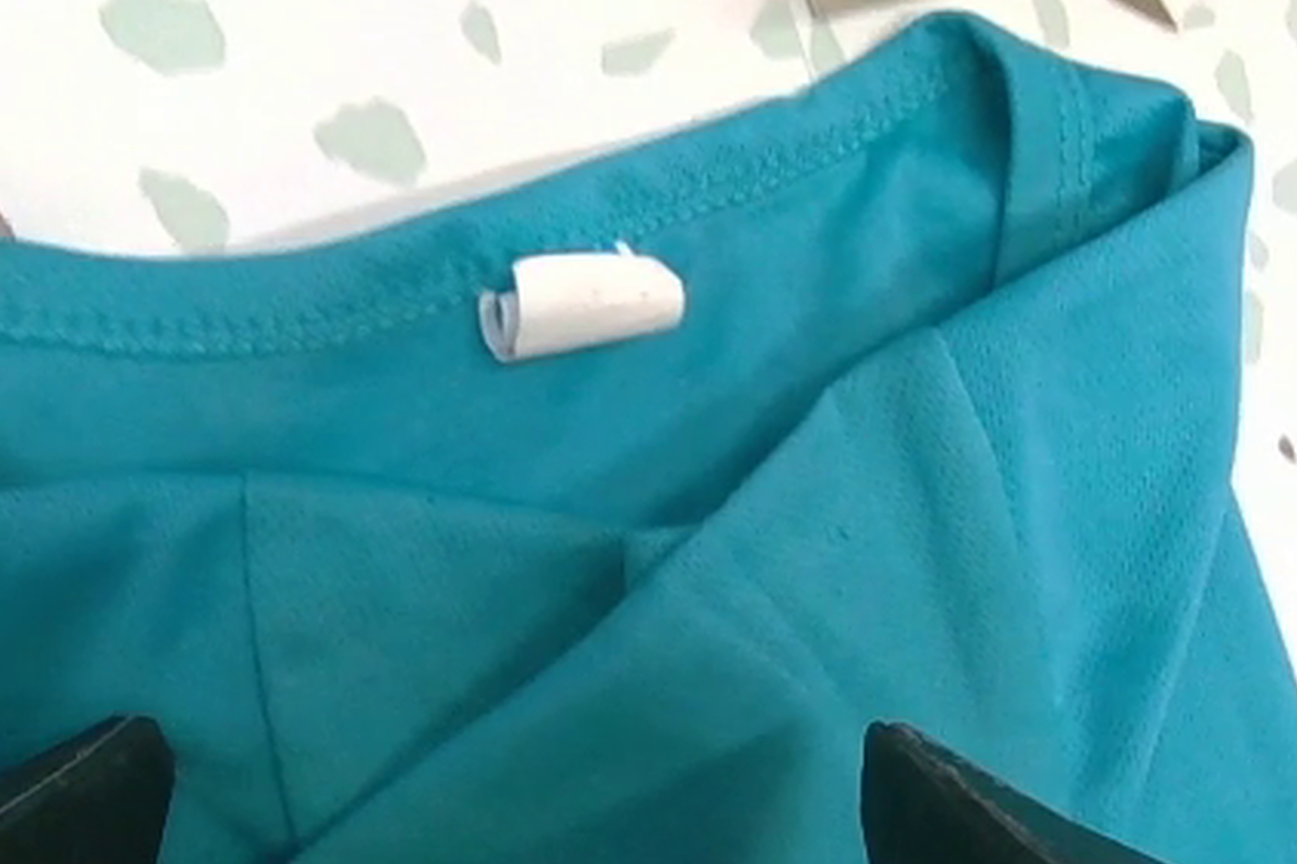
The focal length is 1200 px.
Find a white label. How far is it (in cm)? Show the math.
Position in the image: (579, 299)
Opposite edges: (479, 318), (678, 278)
Size in the image = √((678 - 479)² + (318 - 278)²) = 203 px
Physical size ≈ 2.9 cm
Depth = focal length · physical size / size in the image = 1200 · 2.9 / 203 = 17.1 cm
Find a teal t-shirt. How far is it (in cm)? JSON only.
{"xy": [511, 653], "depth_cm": 16.3}
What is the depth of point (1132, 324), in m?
0.187
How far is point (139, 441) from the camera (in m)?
0.151
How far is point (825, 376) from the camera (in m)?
0.183
